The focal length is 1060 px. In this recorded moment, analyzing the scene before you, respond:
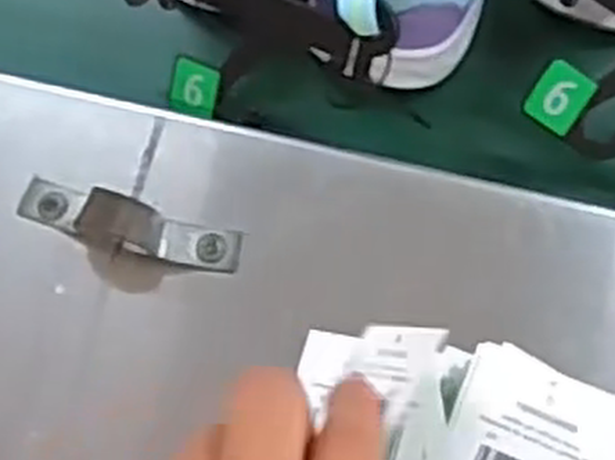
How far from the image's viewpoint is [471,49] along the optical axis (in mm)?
407

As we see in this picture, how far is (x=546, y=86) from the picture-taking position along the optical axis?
1.199 feet

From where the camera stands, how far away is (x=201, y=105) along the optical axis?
399 millimetres

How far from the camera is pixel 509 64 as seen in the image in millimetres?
399

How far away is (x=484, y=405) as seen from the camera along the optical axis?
1.082ft

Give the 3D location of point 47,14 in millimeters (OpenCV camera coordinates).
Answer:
(-104, -87, 430)

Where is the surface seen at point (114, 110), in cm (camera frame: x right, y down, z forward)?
(-6.9, -4.4, 38.9)

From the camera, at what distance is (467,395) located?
332mm

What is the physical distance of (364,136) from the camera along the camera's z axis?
0.398 metres

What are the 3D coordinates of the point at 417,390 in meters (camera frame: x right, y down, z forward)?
(0.035, 0.049, 0.336)

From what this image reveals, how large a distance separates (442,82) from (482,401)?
12.9 cm

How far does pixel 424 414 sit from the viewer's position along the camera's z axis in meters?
0.334

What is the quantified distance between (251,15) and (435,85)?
0.076 metres

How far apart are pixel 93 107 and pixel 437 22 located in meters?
0.129

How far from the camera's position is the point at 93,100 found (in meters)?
0.391
